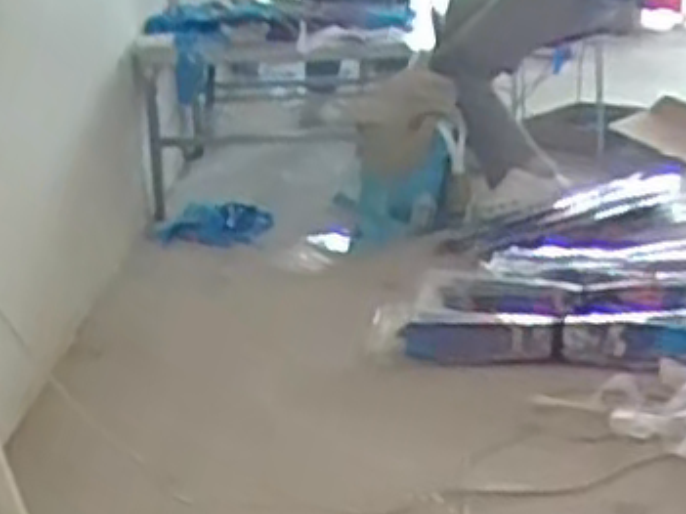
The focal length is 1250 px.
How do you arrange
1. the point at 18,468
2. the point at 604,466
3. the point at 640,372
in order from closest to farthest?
the point at 18,468 → the point at 604,466 → the point at 640,372

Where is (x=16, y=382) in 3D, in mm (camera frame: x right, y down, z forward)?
(-412, 158, 1558)

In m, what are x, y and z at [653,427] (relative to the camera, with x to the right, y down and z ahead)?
(0.473, 0.259, 1.954)

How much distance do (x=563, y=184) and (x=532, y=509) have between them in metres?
1.167

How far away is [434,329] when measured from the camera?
7.425 ft

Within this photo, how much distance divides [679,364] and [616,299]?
0.205 meters

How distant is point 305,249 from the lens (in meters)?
2.756

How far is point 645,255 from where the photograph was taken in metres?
2.537

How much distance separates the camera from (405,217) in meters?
2.876

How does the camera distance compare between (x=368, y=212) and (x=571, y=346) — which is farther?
(x=368, y=212)

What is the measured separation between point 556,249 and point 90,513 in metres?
1.220

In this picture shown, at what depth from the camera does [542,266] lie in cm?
242.0

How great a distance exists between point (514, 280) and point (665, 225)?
57.2 cm

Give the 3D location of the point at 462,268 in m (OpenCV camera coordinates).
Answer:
(0.231, 0.023, 2.461)

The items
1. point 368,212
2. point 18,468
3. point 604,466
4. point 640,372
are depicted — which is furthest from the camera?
point 368,212

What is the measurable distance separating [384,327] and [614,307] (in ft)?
1.346

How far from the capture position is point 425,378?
2.223 meters

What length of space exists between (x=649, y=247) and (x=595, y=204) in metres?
0.257

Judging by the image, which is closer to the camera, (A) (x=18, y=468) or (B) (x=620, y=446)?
(A) (x=18, y=468)

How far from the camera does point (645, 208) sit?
2.865m

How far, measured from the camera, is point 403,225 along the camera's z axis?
9.449 ft

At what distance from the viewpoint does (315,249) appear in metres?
2.768

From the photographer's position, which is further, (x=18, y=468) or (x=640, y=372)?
(x=640, y=372)
